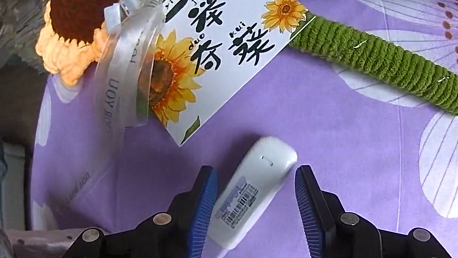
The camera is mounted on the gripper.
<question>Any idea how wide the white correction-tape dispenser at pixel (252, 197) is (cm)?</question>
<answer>2.4 cm.</answer>
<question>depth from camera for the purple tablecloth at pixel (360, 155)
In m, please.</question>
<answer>0.129 m.</answer>
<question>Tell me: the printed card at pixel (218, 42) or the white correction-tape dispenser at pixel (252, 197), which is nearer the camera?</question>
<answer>The white correction-tape dispenser.</answer>
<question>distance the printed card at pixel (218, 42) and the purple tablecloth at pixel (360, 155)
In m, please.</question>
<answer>0.104 m.</answer>
